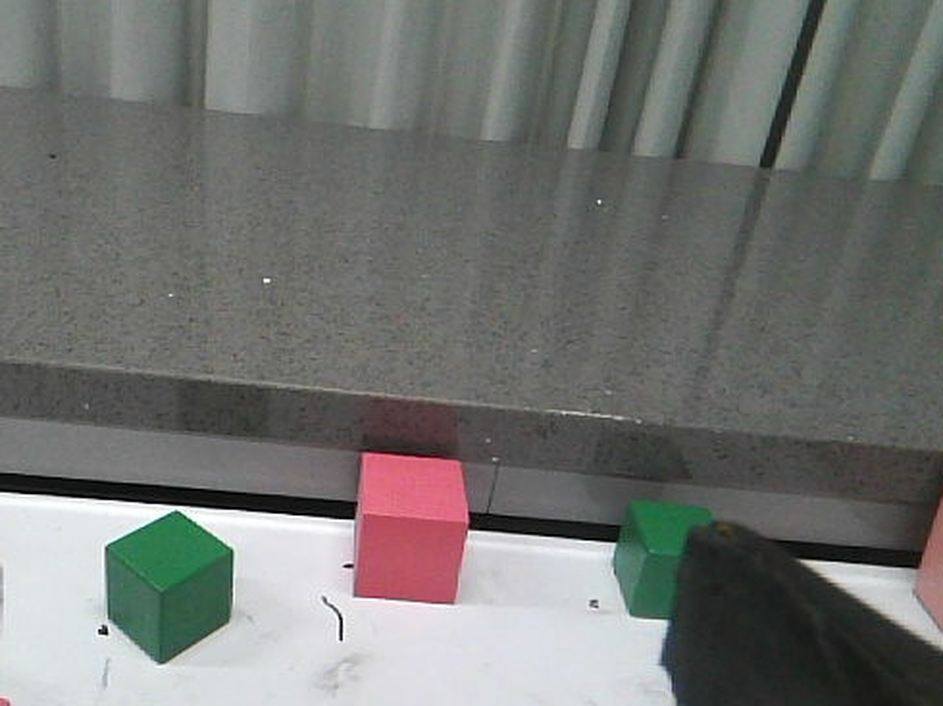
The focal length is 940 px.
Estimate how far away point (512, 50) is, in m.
1.07
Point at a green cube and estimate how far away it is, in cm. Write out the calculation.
Pixel: (168, 570)
Endpoints: (112, 618), (226, 546)
Apparent span = sqrt((226 - 112)^2 + (618 - 546)^2) = 135 px
Physical span ≈ 7.2 cm
Distance from the camera = focal length * physical span / apparent span = 940 * 7.2 / 135 = 50.1 cm
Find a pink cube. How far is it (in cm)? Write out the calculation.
Pixel: (412, 524)
Endpoints: (406, 598), (417, 458)
Apparent span = sqrt((417 - 406)^2 + (598 - 458)^2) = 140 px
Physical span ≈ 8.0 cm
Distance from the camera = focal length * physical span / apparent span = 940 * 8.0 / 140 = 53.7 cm
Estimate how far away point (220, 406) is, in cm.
56.7
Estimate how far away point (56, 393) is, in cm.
56.5
